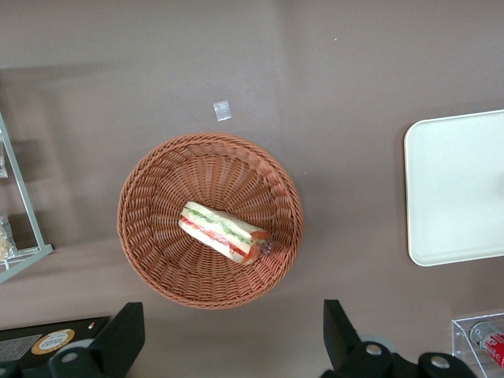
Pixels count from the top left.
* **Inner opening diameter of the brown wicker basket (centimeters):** 27.4
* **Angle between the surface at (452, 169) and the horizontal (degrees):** 1
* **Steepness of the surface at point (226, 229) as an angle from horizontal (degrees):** 44
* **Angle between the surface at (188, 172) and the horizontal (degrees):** 5
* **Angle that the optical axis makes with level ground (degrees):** 80
